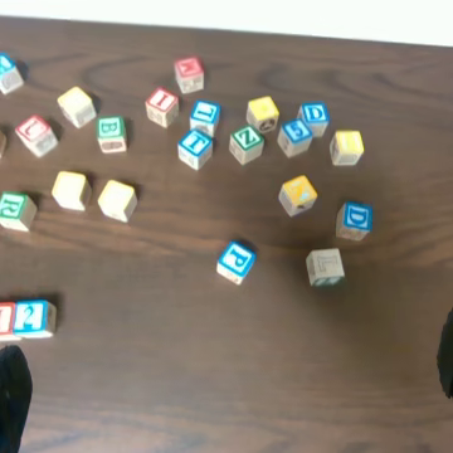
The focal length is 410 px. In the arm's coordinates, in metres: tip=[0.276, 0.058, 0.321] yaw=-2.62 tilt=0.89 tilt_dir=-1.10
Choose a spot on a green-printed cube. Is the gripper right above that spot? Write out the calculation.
Green-printed cube: pixel (14, 213)
Where the gripper would land: (209, 413)
Gap right in the picture: about -0.209 m
Gap up in the picture: about 0.189 m
Picture right, in the arm's axes = (cos(yaw), sin(yaw)) = (cos(-2.62), sin(-2.62)) = (-0.867, -0.498)
Picture up, in the arm's axes = (-sin(yaw), cos(yaw)) = (0.498, -0.867)
Move = gap right * picture right + gap up * picture up = -0.209 * (-0.867, -0.498) + 0.189 * (0.498, -0.867) = (0.275, -0.060) m
New position = tip + move = (0.276, 0.058) + (0.275, -0.060) = (0.551, -0.002) m
Distance to move = sqrt(0.275^2 + (-0.060)^2) = 0.281 m
Lined up (within 0.02 m)? 0.281 >= 0.02, so no
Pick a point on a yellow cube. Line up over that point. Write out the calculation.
Yellow cube: pixel (263, 112)
Where the gripper would land: (209, 413)
Gap right in the picture: about 0.059 m
Gap up in the picture: about 0.335 m
Picture right, in the arm's axes = (cos(yaw), sin(yaw)) = (cos(-2.62), sin(-2.62)) = (-0.867, -0.498)
Picture up, in the arm's axes = (-sin(yaw), cos(yaw)) = (0.498, -0.867)
Move = gap right * picture right + gap up * picture up = 0.059 * (-0.867, -0.498) + 0.335 * (0.498, -0.867) = (0.116, -0.320) m
New position = tip + move = (0.276, 0.058) + (0.116, -0.320) = (0.392, -0.262) m
Distance to move = sqrt(0.116^2 + (-0.320)^2) = 0.340 m
Already lined up (within 0.02 m)? 0.340 >= 0.02, so no
